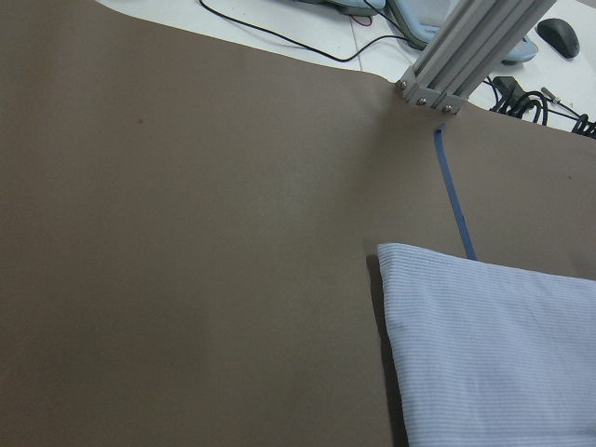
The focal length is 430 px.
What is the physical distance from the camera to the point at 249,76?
0.382m

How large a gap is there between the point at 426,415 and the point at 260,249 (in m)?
0.154

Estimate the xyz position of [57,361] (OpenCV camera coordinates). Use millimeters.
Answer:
(-125, 70, 223)

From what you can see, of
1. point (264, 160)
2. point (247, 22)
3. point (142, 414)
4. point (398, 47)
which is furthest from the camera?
point (398, 47)

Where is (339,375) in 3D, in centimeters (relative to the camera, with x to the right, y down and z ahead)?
(2.6, 9.5, 27.5)

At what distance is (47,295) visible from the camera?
0.237m

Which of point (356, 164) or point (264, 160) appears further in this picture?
point (356, 164)

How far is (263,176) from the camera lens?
13.09 inches

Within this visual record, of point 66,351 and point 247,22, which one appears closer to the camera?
point 66,351

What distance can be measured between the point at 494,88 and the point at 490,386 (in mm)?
563

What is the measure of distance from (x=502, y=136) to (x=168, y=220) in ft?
1.253

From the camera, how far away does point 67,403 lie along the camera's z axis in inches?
8.51

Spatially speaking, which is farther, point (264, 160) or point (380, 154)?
point (380, 154)

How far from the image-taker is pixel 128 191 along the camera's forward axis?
286 mm

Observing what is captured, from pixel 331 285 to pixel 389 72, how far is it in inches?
18.37

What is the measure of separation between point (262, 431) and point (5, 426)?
0.414 feet

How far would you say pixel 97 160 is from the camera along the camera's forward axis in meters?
0.289

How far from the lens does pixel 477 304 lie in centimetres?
34.6

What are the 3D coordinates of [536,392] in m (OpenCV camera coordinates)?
(0.177, 0.124, 0.321)

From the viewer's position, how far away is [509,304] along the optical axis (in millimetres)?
360

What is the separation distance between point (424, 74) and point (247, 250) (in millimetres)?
257

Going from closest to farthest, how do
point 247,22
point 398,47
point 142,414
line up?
point 142,414 → point 247,22 → point 398,47

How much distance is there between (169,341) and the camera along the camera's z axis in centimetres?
24.8
